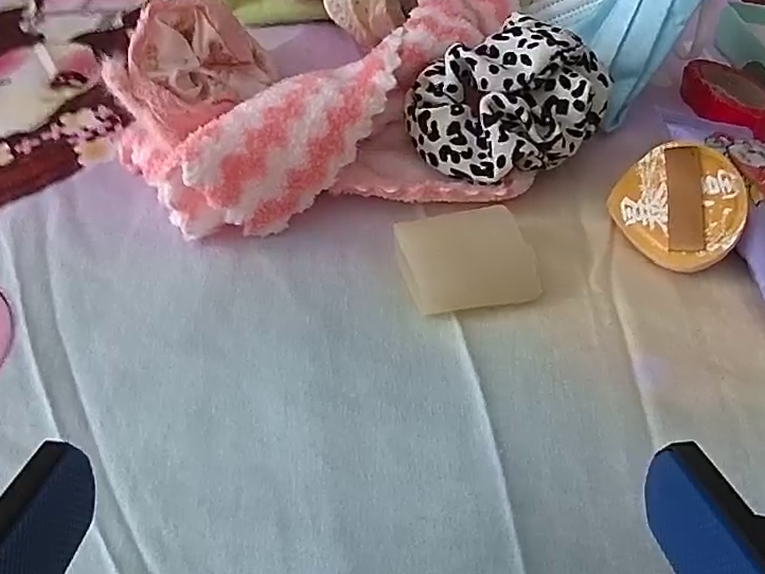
At which pixel can you see the blue face mask, and how far away, in cm?
=> (644, 21), 25 centimetres
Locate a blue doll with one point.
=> can't see any blue doll
Where in the image do you see a leopard-print scrunchie, and how far from the camera (in cm)?
=> (506, 110), 22 centimetres
Give the depth of the pink scrunchie at (189, 53) relative to the camera. Give it in cm. Roughly is fine.
=> 23 centimetres
